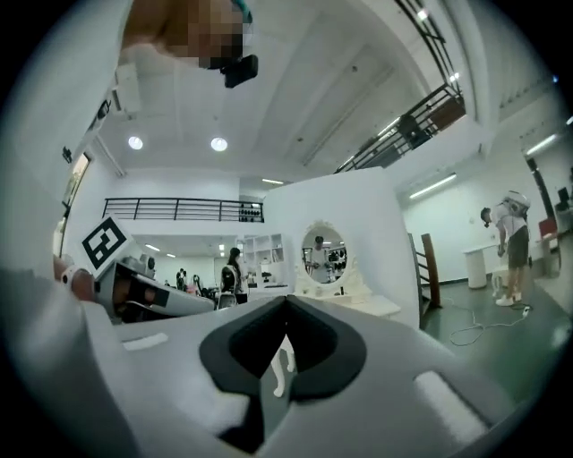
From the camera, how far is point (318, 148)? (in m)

4.939 m

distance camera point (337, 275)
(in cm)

123.3 cm

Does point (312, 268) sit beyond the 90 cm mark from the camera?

yep

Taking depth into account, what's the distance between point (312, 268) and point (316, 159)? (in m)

5.530 m

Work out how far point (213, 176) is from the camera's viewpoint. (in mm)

4648 mm

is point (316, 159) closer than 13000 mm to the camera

yep

